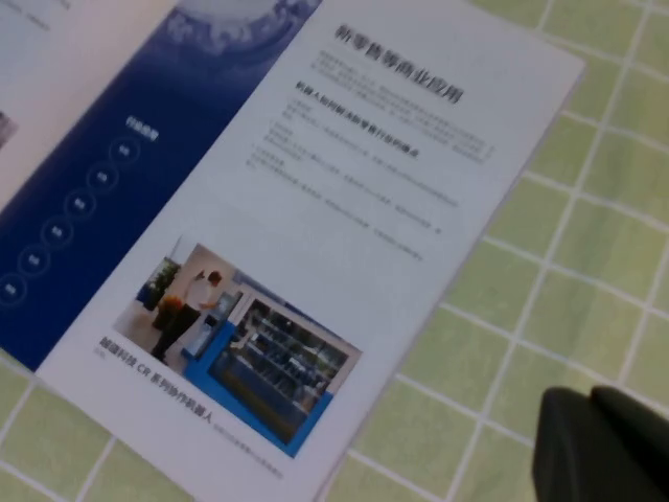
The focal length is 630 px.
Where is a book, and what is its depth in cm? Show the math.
Pixel: (233, 246)
Edge pixels: (98, 94), (432, 308)
Apparent span = √((432 − 98)² + (308 − 94)²) = 397 px
Actual span ≈ 21.1 cm
Depth = focal length × actual span ÷ apparent span = 630 × 21.1 ÷ 397 = 33.5 cm
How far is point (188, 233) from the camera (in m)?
0.32
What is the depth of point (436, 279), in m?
0.31
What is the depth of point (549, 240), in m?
0.31
